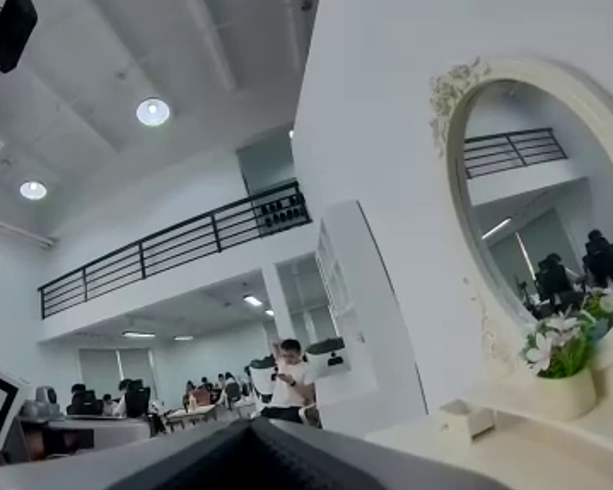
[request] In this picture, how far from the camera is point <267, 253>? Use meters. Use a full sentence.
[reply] Looking through the camera, point <267, 253> is about 4.03 m away.
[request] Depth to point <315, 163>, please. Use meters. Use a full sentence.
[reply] Point <315, 163> appears at a camera distance of 2.63 m.
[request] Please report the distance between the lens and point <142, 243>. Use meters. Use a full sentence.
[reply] Point <142, 243> has a depth from the camera of 4.24 m.
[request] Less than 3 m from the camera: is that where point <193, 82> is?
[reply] Nope.
